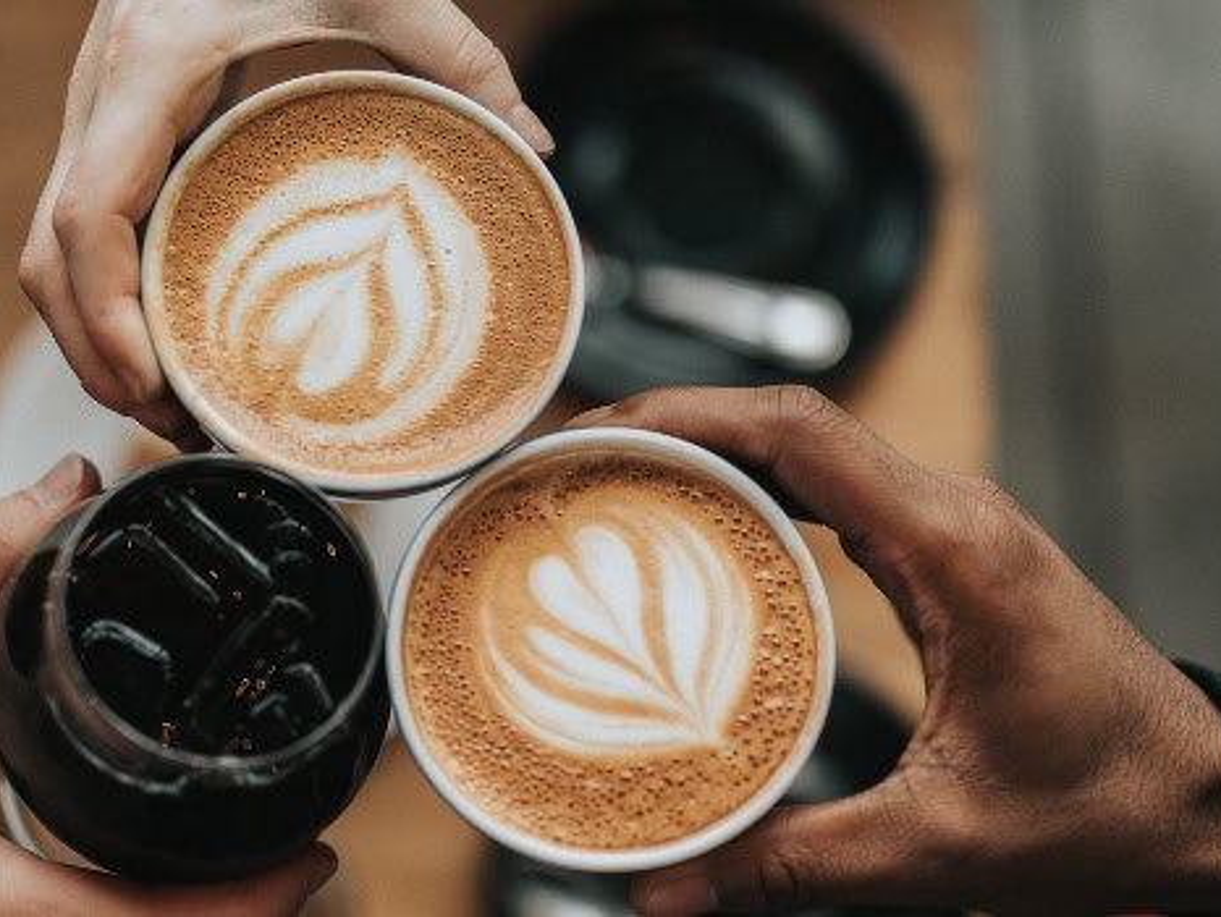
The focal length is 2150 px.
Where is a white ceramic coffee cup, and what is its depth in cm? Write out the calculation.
Pixel: (706, 831)
Edge pixels: (606, 868), (627, 433)
Span in pixels = sqrt((627 - 606)**2 + (868 - 433)**2) = 436 px
True span ~ 9.0 cm
Depth = focal length * true span / span in pixels = 2150 * 9.0 / 436 = 44.4 cm
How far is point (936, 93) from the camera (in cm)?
63.1
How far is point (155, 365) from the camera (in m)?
0.458
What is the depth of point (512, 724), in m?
0.454
